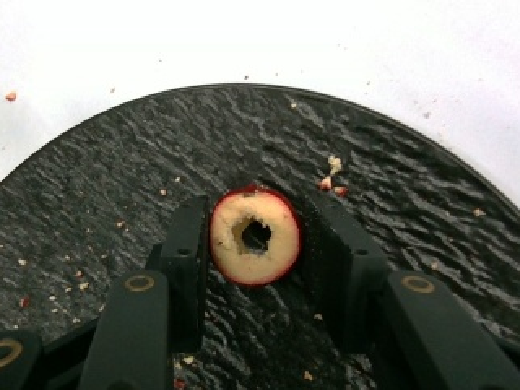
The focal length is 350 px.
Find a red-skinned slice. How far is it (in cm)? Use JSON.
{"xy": [252, 215], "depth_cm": 8.6}
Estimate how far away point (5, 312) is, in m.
0.120
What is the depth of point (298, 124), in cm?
11.4
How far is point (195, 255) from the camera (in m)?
0.071
